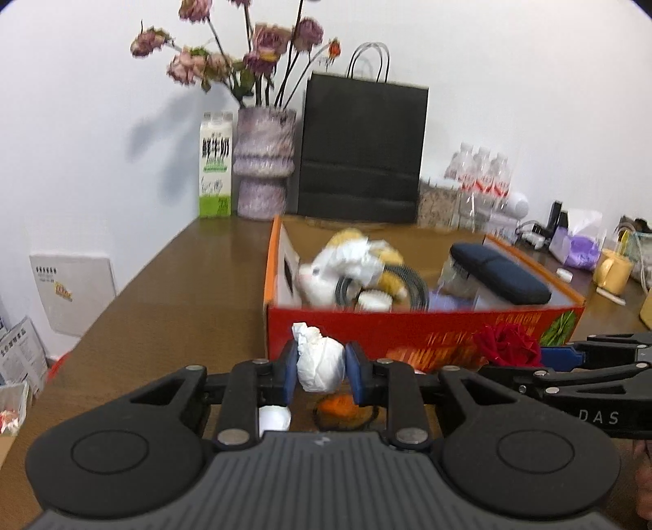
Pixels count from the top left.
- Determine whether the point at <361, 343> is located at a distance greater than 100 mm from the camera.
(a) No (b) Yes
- b
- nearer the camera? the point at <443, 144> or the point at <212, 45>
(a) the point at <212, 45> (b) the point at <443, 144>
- a
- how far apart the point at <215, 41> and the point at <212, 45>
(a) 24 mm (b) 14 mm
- b
